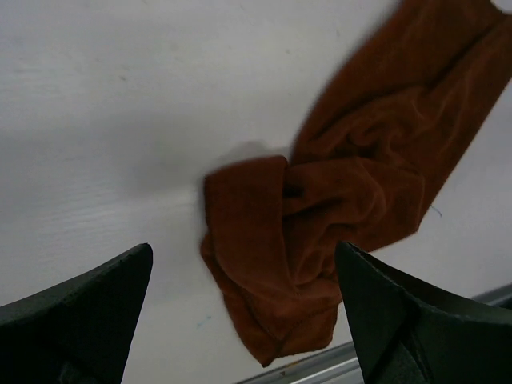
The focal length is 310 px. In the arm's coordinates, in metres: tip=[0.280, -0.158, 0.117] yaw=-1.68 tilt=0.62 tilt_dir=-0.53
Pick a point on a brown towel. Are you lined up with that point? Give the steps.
Brown towel: pixel (397, 118)
Spot straight below the gripper: (212, 191)
Gap right in the picture ≈ 0.164 m
Gap up in the picture ≈ 0.054 m
Picture right, in the arm's axes = (cos(yaw), sin(yaw)) = (cos(-1.68), sin(-1.68)) = (-0.109, -0.994)
Picture up, in the arm's axes = (-sin(yaw), cos(yaw)) = (0.994, -0.109)
Move = gap right × picture right + gap up × picture up = 0.164 × (-0.109, -0.994) + 0.054 × (0.994, -0.109) = (0.036, -0.169) m
New position = tip + move = (0.280, -0.158) + (0.036, -0.169) = (0.316, -0.327) m
Length of the move = √(0.036² + (-0.169)²) = 0.173 m
Lined up (within 0.02 m)? 0.173 ≥ 0.02, so no
